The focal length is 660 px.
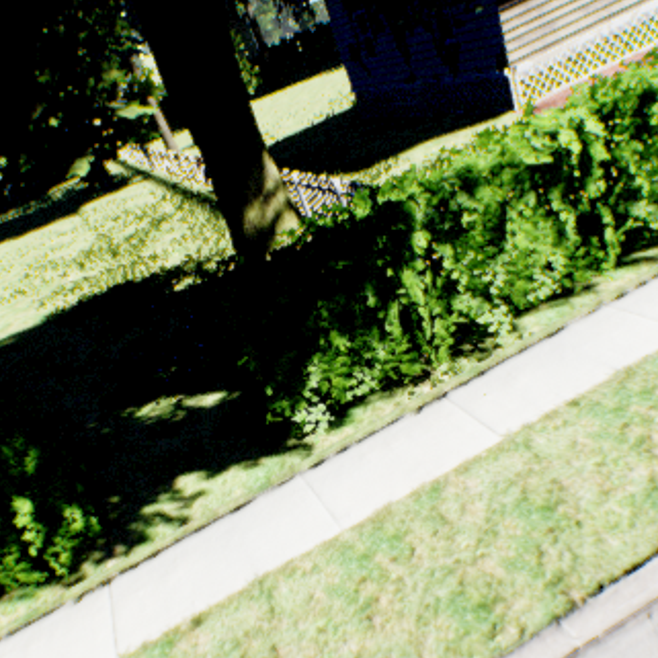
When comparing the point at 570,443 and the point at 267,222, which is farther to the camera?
the point at 267,222

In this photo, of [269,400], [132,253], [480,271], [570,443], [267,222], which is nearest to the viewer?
[570,443]

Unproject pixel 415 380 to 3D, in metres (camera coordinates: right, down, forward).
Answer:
(1.02, 0.65, 7.80)

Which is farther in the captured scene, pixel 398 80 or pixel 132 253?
pixel 398 80

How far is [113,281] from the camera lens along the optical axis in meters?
18.1

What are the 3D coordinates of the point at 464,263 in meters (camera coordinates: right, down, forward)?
(1.53, -0.70, 7.67)

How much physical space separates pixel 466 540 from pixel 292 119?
3326cm

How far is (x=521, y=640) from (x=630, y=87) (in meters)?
6.25

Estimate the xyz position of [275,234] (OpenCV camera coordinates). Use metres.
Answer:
(-0.62, -1.03, 7.68)

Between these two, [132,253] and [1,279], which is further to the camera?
[1,279]

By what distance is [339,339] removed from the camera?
7.08 metres

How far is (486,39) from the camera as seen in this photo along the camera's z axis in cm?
1820

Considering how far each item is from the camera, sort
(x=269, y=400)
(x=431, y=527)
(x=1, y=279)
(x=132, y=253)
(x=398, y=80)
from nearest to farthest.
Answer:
(x=431, y=527) < (x=269, y=400) < (x=132, y=253) < (x=398, y=80) < (x=1, y=279)

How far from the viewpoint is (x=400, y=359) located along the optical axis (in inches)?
304

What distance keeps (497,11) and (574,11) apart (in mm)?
2293

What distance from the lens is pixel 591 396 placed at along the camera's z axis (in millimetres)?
6282

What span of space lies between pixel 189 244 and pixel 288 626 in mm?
15147

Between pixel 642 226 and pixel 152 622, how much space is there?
715 cm

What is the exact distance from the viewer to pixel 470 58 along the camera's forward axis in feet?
62.9

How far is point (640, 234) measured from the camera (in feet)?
27.6

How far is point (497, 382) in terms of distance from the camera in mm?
7077

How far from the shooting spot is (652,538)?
4584 mm

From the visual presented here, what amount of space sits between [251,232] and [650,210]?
15.7ft
